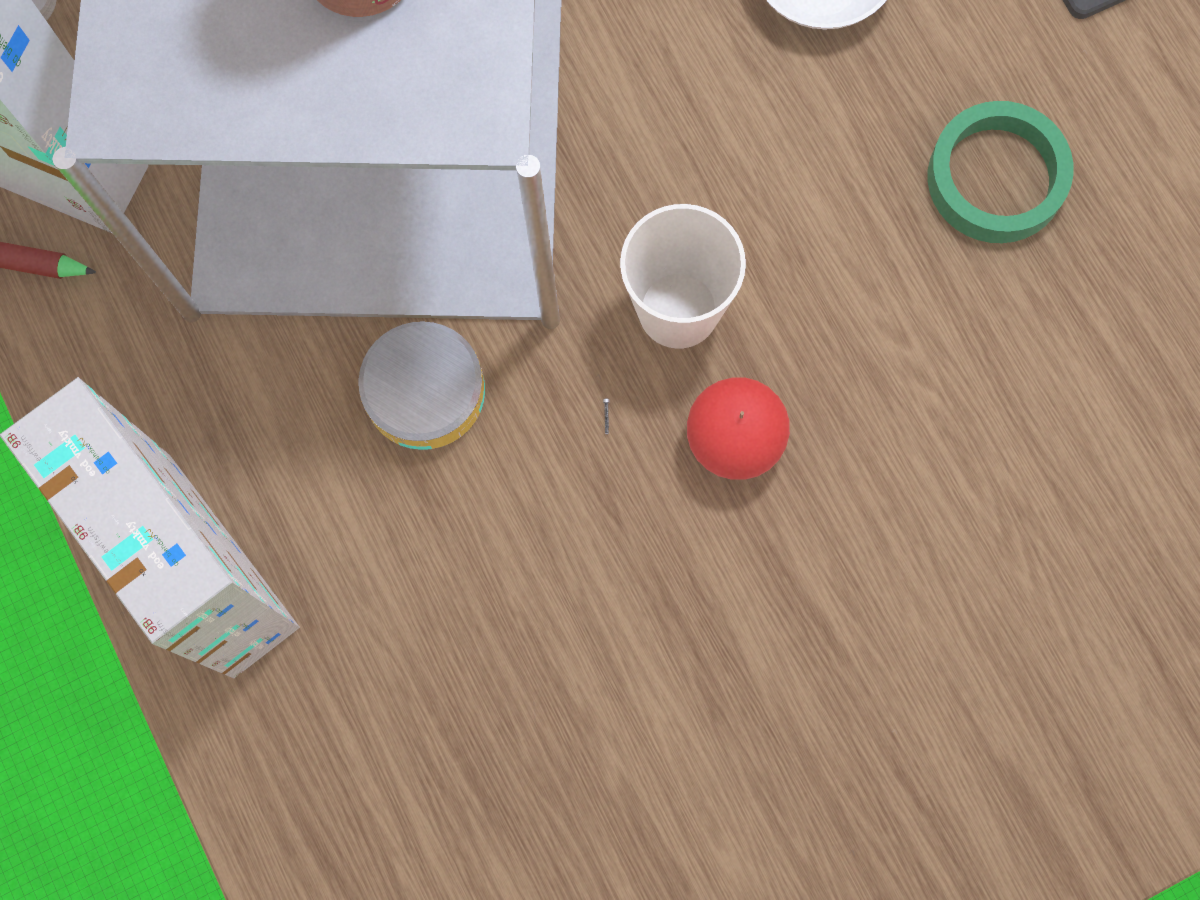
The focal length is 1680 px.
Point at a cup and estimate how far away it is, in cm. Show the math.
Position in the image: (682, 272)
Opposite edges: (642, 325), (715, 213)
Size in the image = sqrt((715 - 642)**2 + (325 - 213)**2) = 134 px
Actual size ~ 8.8 cm
Depth = focal length * actual size / size in the image = 1680 * 8.8 / 134 = 110.3 cm
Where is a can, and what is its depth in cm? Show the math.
Position in the image: (422, 385)
Opposite edges: (397, 327), (447, 444)
Size in the image = sqrt((447 - 397)**2 + (444 - 327)**2) = 127 px
Actual size ~ 8.8 cm
Depth = focal length * actual size / size in the image = 1680 * 8.8 / 127 = 116.4 cm
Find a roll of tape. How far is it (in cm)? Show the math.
Position in the image: (1028, 130)
Opposite edges: (959, 231), (1039, 112)
Size in the image = sqrt((1039 - 959)**2 + (231 - 112)**2) = 143 px
Actual size ~ 10.4 cm
Depth = focal length * actual size / size in the image = 1680 * 10.4 / 143 = 122.2 cm
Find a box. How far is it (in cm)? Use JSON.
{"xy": [148, 532], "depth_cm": 96.0}
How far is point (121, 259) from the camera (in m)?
1.215
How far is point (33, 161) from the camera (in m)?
1.111
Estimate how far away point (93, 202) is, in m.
0.979
